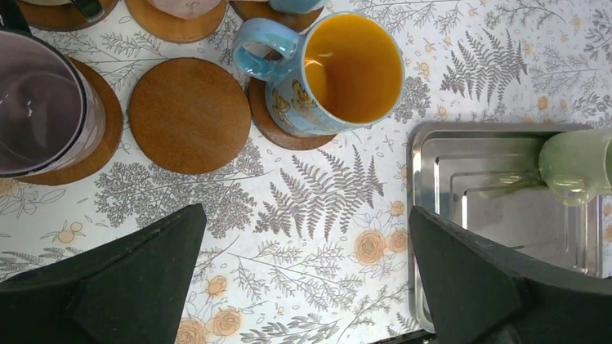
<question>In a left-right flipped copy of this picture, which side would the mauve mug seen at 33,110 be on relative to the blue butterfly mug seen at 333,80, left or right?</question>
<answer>right</answer>
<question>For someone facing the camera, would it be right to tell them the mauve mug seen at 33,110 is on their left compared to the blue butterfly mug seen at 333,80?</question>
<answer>no</answer>
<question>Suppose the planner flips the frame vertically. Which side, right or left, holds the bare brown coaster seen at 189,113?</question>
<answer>left</answer>
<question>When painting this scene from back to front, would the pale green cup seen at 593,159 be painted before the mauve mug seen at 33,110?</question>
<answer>yes</answer>
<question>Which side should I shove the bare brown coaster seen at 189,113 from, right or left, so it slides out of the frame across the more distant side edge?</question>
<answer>left</answer>
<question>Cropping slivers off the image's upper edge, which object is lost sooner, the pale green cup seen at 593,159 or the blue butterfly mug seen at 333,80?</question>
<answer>the blue butterfly mug</answer>
